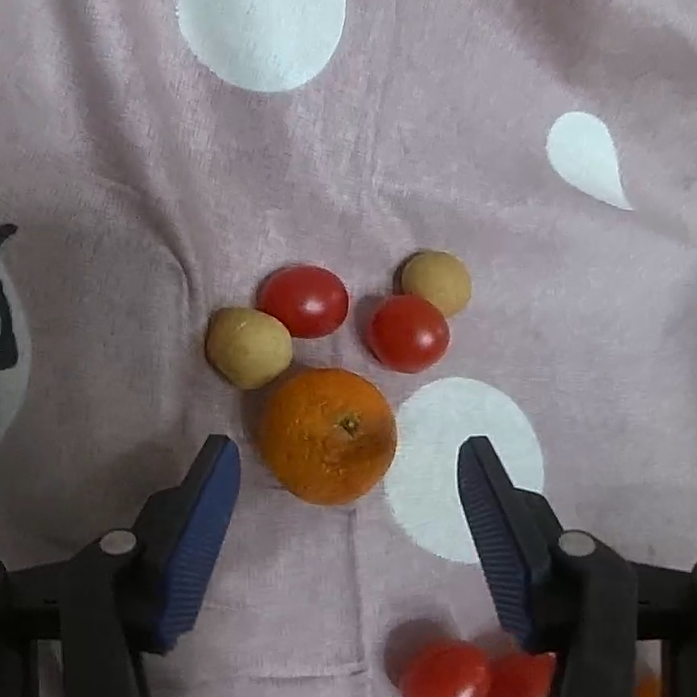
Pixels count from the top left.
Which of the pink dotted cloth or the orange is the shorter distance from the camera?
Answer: The orange is closest.
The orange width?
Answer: My estimate is 41 mm.
